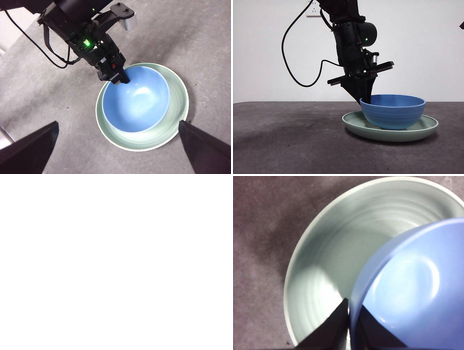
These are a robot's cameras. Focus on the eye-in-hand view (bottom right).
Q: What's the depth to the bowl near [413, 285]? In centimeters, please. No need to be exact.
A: 16 cm
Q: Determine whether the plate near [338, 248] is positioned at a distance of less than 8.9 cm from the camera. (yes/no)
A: no
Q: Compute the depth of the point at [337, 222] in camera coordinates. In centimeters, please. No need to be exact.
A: 14 cm
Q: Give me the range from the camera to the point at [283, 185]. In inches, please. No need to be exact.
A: 5 in
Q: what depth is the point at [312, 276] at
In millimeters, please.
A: 143 mm
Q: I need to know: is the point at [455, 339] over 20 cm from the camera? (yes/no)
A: no
